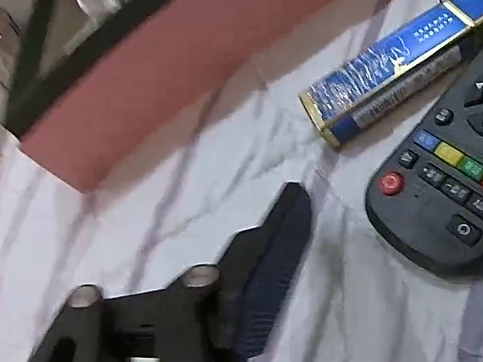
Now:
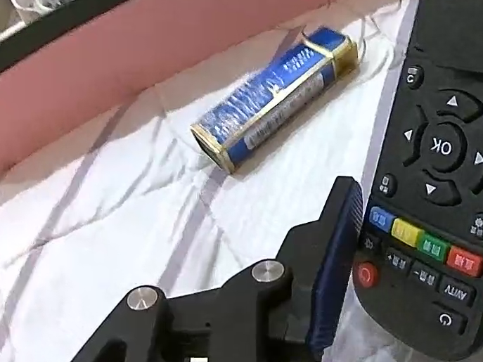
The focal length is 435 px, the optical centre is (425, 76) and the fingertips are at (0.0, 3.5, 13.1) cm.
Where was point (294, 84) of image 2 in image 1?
[423, 57]
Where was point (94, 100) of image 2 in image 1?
[184, 87]
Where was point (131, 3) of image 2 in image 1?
out of view
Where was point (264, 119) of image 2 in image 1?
[380, 96]
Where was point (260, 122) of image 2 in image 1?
[375, 99]
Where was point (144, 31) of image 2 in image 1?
[226, 4]
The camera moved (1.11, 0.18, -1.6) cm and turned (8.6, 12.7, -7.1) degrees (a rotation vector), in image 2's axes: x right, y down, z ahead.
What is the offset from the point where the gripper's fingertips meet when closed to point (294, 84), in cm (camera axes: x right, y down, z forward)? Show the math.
Match in image 1: (423, 57)
Lens distortion: too large to triangulate
Depth: about 17.0 cm
Right of the camera: about -5.3 cm
Down from the camera: about 0.3 cm
From the fingertips = (right, down, depth) - fingertips = (-5.3, 0.3, 17.0) - (0.0, 3.5, 13.1) = (-5.3, -3.2, 3.9) cm
If I closed now, would that point be between the fingertips? no
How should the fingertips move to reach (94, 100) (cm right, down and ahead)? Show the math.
Match in image 1: (184, 87)
Lens distortion: too large to triangulate
Depth: about 16.5 cm
Right of the camera: about -16.0 cm
Down from the camera: about 1.2 cm
From the fingertips = (right, down, depth) - fingertips = (-16.0, 1.2, 16.5) - (0.0, 3.5, 13.1) = (-16.0, -2.3, 3.4) cm
If I closed now, would that point be between the fingertips? no
